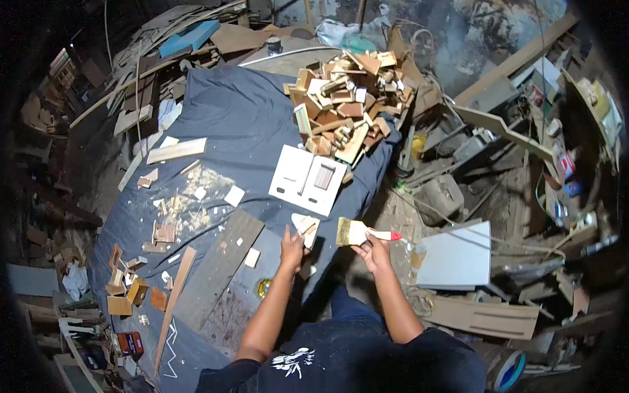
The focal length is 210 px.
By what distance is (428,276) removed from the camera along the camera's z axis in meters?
1.161

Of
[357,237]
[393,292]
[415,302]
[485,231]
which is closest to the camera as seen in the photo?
[393,292]

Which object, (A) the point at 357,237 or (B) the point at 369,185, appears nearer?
(A) the point at 357,237

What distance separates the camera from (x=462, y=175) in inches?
59.14

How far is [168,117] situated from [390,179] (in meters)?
2.028

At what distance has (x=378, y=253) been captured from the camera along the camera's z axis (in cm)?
52.5

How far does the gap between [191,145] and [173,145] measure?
14.7 cm

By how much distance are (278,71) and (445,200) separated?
137.1 cm

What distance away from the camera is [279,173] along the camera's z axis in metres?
0.828

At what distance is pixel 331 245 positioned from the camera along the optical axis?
766 mm

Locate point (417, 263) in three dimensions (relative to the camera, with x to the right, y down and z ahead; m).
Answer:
(0.765, 0.493, 1.351)

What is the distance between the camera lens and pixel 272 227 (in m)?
0.786

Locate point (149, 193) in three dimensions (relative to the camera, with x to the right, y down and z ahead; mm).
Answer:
(-840, -19, 812)

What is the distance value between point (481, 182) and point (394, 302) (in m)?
1.629

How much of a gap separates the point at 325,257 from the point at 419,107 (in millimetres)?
1284

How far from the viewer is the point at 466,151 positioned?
3.836 feet

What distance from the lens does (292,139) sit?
0.930 m

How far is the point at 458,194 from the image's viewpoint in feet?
3.985

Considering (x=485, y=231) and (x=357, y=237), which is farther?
(x=485, y=231)

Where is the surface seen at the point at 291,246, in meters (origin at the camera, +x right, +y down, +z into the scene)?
(-0.062, 0.135, 0.546)

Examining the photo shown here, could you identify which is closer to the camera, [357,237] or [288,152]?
[357,237]

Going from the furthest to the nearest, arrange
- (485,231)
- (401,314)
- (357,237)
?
(485,231)
(357,237)
(401,314)

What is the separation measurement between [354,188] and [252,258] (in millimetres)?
494
